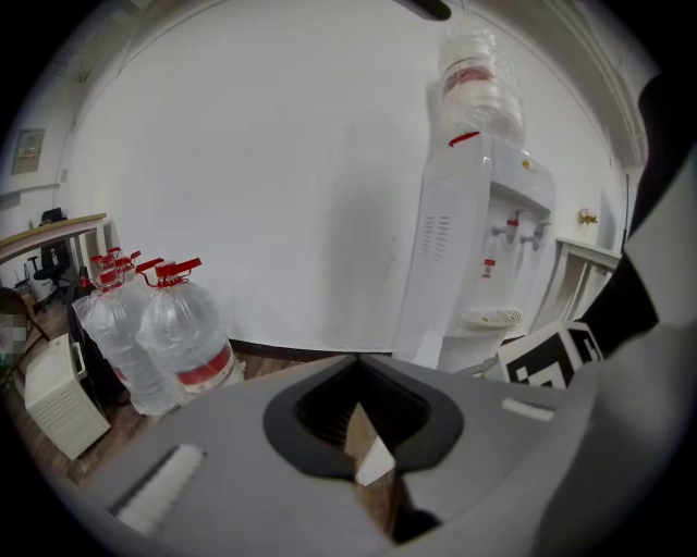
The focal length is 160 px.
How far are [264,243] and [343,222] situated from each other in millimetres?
281

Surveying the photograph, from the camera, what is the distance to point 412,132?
415 mm

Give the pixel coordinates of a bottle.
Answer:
(474, 77)

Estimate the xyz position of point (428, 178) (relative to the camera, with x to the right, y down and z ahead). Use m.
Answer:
(0.240, -0.297, 0.432)

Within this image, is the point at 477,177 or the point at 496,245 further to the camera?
the point at 496,245

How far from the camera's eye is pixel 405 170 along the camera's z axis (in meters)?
0.459

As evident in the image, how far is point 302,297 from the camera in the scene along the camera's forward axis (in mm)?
590

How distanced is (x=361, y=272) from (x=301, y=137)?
0.490 meters

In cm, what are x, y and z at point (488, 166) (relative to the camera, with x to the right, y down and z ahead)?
(25.5, -20.1, 21.5)

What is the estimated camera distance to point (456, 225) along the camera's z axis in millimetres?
310

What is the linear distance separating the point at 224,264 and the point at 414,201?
72.0 cm

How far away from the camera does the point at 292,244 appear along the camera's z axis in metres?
0.526

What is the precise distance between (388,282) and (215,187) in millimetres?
716

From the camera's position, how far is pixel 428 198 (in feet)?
1.434

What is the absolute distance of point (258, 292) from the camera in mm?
579

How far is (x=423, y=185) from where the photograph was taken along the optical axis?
46.8cm

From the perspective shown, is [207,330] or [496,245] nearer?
[496,245]

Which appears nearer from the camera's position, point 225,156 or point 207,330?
point 207,330

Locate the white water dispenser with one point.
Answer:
(480,250)
